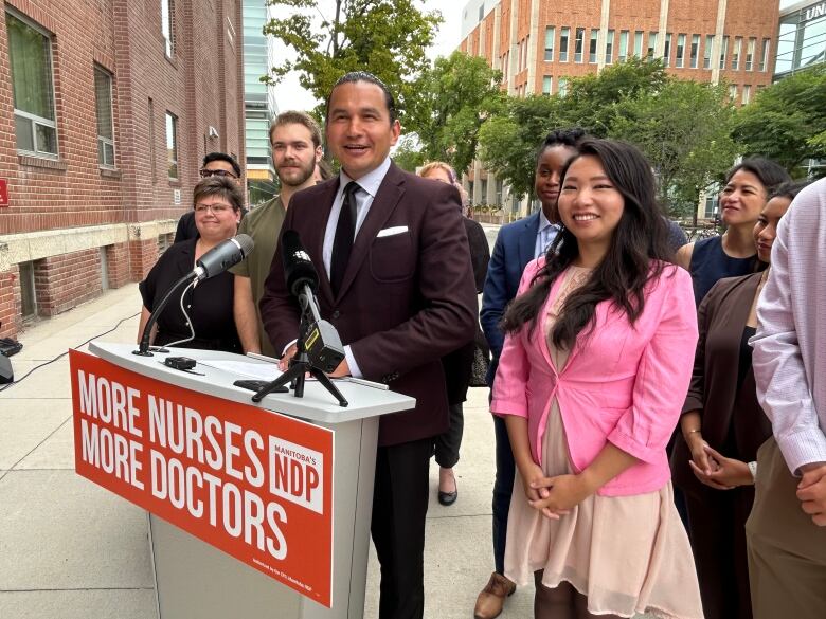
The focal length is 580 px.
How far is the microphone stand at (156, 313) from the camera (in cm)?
176.7
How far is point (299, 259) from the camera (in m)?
1.49
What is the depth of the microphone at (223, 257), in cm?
183.2
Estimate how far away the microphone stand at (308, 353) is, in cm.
145.3
